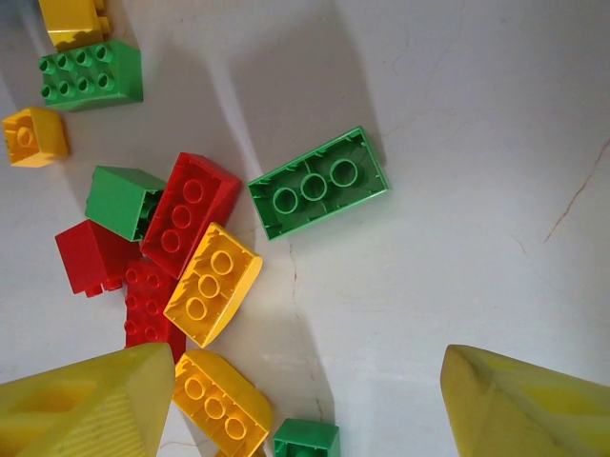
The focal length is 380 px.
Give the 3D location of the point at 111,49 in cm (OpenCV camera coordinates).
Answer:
(-11.2, -10.5, 21.6)

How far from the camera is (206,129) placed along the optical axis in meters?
0.22

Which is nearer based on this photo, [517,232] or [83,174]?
[517,232]

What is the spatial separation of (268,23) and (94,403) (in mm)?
199

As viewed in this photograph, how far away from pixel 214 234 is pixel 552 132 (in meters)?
0.17

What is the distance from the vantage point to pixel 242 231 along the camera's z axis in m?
0.22

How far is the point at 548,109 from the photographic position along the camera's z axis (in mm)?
160

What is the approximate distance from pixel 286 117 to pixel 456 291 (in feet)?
0.41

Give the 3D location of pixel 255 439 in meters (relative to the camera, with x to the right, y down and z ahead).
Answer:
(-0.026, 0.114, 0.202)

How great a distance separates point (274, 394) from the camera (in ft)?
0.72

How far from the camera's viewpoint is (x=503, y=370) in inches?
2.99

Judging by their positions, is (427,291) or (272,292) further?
(272,292)

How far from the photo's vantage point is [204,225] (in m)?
0.20

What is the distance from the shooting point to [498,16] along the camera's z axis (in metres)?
0.16

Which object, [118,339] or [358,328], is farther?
[118,339]

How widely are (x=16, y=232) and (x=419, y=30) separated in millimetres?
315

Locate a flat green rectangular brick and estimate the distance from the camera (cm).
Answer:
(317,183), 18.2 cm

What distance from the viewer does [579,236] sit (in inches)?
6.30
